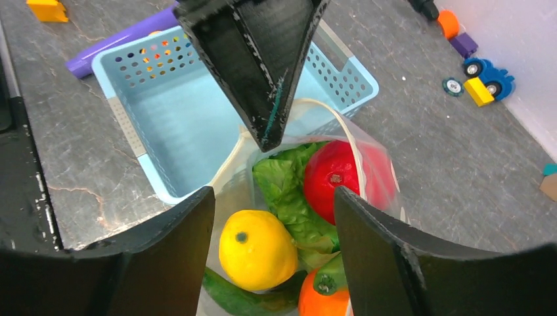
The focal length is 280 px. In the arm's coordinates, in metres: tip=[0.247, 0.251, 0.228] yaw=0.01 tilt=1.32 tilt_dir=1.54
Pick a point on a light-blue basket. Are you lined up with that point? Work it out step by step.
Light-blue basket: pixel (177, 115)
Where the gripper would land if lowered straight down: (263, 214)
Offset right in the picture ≈ -0.108 m
Offset up in the picture ≈ 0.174 m
Picture right, in the arm's axes = (cos(yaw), sin(yaw)) = (cos(0.01), sin(0.01)) = (1.000, 0.010)
Picture up, in the arm's axes = (-sin(yaw), cos(yaw)) = (-0.010, 1.000)
Move = offset right × picture right + offset up × picture up = -0.108 × (1.000, 0.010) + 0.174 × (-0.010, 1.000) = (-0.110, 0.173) m
New position = tip + move = (0.247, 0.251) + (-0.110, 0.173) = (0.137, 0.424) m
Distance to move = √((-0.110)² + 0.173²) = 0.205 m
Lined up (within 0.02 m)? 0.205 ≥ 0.02, so no
